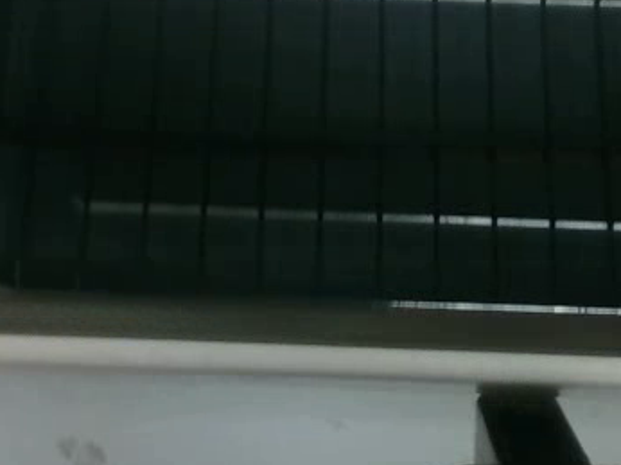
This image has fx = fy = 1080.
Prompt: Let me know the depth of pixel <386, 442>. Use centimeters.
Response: Approx. 43.8 cm

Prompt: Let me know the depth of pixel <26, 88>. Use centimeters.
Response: Approx. 48.2 cm

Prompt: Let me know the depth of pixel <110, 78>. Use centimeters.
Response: Approx. 48.8 cm

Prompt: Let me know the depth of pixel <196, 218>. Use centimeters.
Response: Approx. 46.5 cm

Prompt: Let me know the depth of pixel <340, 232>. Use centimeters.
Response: Approx. 46.3 cm

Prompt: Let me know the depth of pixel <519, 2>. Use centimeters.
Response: Approx. 50.2 cm

